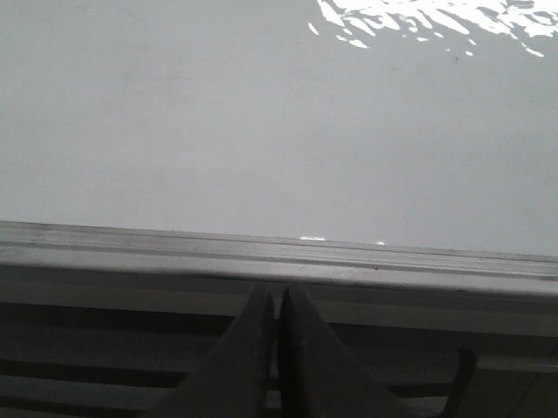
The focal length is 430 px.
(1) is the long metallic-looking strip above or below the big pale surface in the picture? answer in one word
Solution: below
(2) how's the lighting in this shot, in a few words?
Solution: dim, with some bright glare
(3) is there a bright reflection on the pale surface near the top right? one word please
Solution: yes
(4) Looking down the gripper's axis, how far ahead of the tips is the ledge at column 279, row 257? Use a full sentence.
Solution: The approach depth from the fingertips to the ledge at column 279, row 257 is about 74 millimetres.
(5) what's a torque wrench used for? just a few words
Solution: tightening bolts to a set torque
